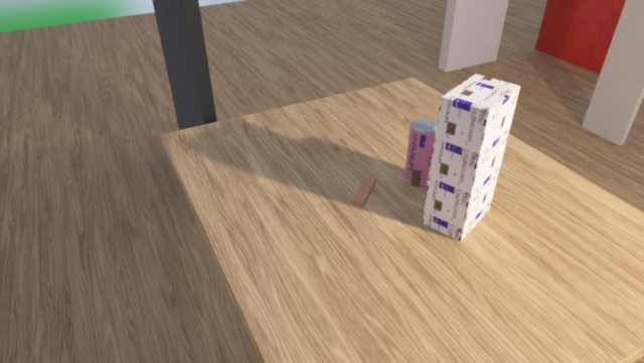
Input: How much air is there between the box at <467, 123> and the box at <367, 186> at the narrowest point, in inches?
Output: 4.6 inches.
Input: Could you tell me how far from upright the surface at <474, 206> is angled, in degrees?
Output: 0°.
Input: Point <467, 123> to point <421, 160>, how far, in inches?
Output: 8.5 inches.
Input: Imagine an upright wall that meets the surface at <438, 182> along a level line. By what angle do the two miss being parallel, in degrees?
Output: 0°.
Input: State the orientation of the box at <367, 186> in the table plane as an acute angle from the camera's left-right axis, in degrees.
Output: 69°.
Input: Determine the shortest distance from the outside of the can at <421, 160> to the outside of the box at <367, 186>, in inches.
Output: 2.4 inches.
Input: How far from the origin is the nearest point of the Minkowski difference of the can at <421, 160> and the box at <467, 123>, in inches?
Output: 2.1 inches.
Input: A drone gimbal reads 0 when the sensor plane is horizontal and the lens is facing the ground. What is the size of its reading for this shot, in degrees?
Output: 55°.
